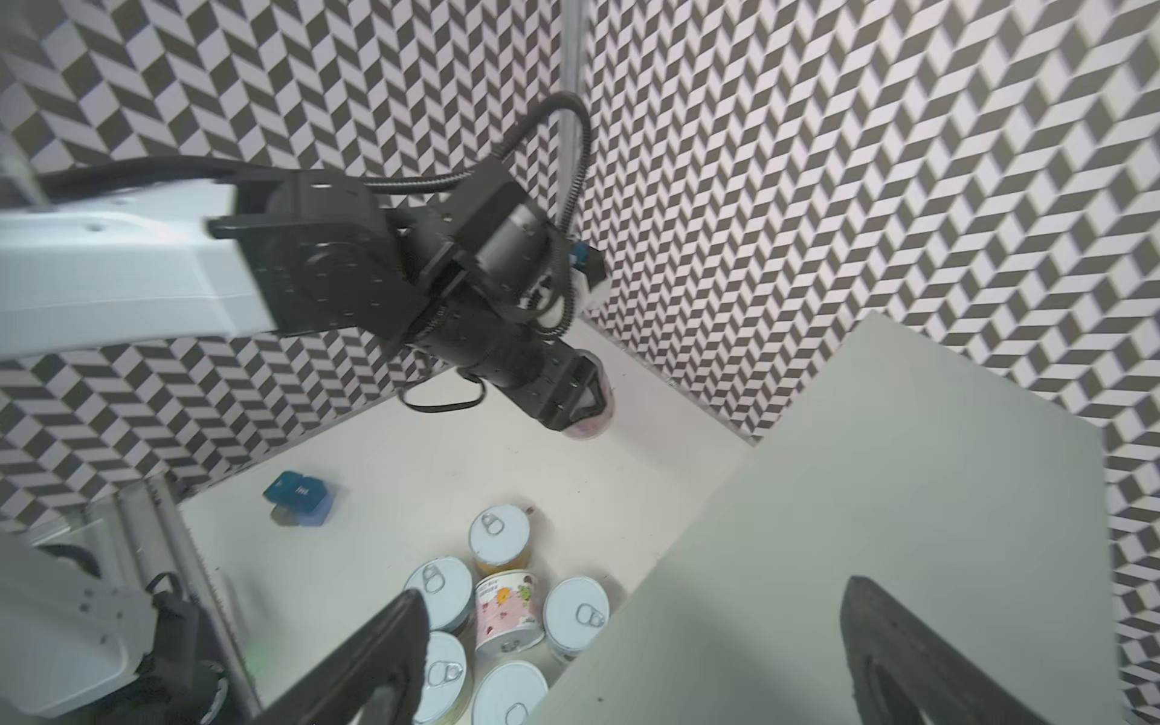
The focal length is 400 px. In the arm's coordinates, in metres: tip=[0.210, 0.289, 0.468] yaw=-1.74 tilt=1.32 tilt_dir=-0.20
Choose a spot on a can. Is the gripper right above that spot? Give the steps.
Can: pixel (509, 630)
Spot straight below the gripper: (575, 723)
Error right in the image ~ -0.059 m
Error up in the image ~ 0.123 m
Image right, in the arm's axes = (cos(yaw), sin(yaw)) = (cos(-1.74), sin(-1.74)) = (-0.168, -0.986)
Image up, in the arm's axes = (-sin(yaw), cos(yaw)) = (0.986, -0.168)
Move = error right * image right + error up * image up = -0.059 * (-0.168, -0.986) + 0.123 * (0.986, -0.168) = (0.131, 0.038) m
New position = tip + move = (0.210, 0.289) + (0.131, 0.038) = (0.341, 0.327) m
Length of the move = sqrt(0.131**2 + 0.038**2) = 0.136 m
Lined up (within 0.02 m)? 0.136 >= 0.02, so no
